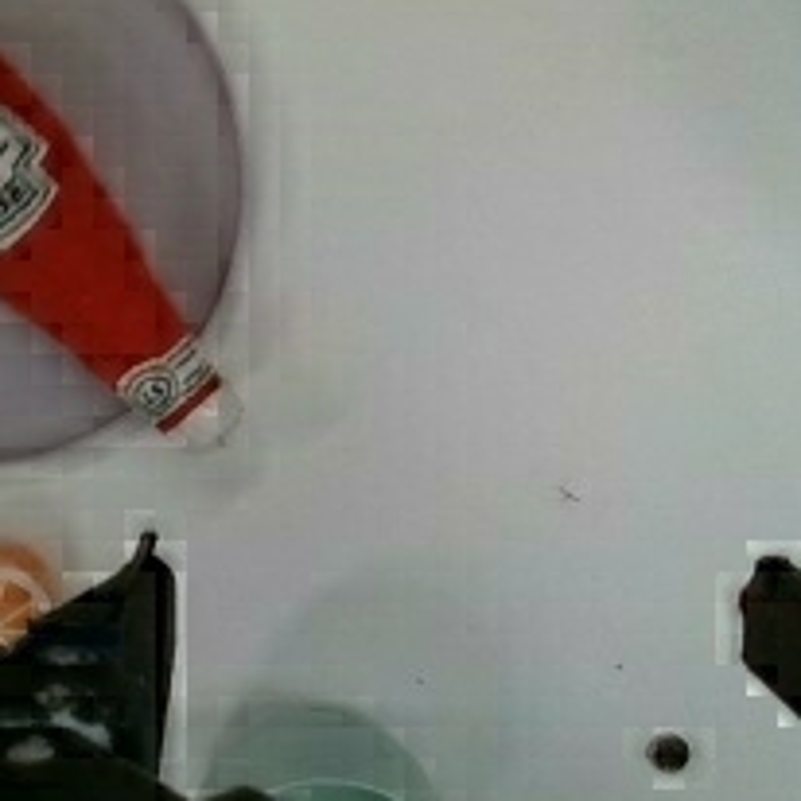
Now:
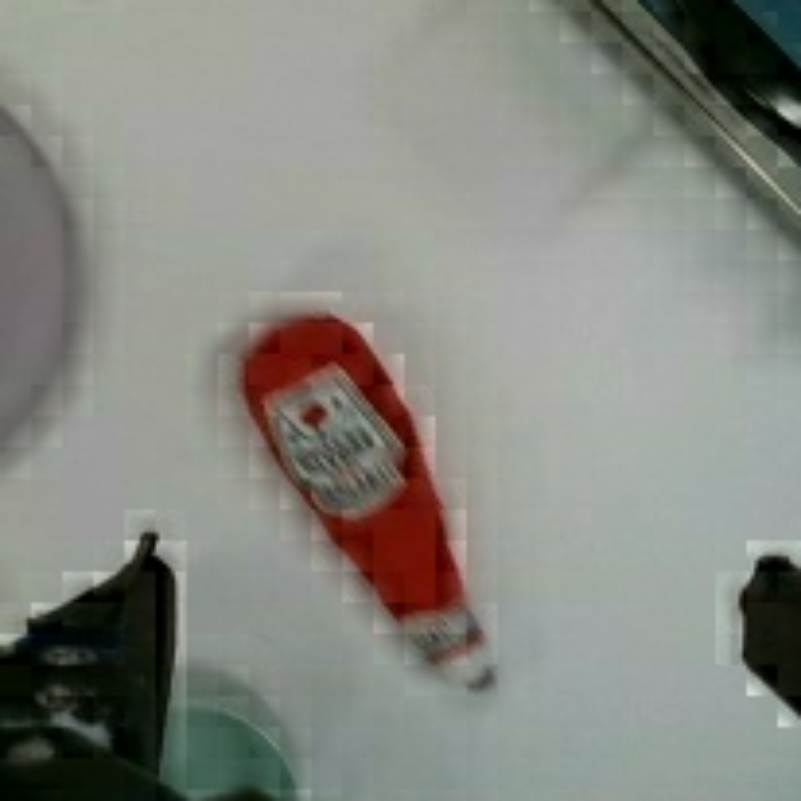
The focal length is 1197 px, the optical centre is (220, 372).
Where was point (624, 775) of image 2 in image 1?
out of view
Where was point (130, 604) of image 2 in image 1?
on the gripper
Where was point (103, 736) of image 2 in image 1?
on the gripper
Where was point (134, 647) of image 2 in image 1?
on the gripper
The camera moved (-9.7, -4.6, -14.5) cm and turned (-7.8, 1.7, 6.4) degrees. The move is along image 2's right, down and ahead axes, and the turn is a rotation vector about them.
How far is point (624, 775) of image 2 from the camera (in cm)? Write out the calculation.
Match in image 1: out of view, so can't triangulate
Depth by eye ≈ 64.8 cm
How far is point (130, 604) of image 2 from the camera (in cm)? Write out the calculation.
Match in image 1: it moves with the camera, so can't triangulate
Depth by eye ≈ 13.6 cm
